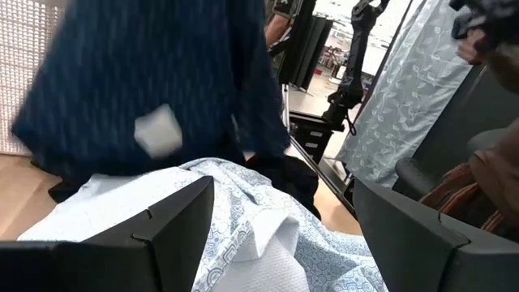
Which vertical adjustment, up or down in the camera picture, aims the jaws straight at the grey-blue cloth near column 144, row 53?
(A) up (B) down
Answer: (A)
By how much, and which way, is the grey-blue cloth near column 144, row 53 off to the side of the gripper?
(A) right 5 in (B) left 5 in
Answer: (B)
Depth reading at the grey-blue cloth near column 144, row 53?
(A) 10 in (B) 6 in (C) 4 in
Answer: (A)
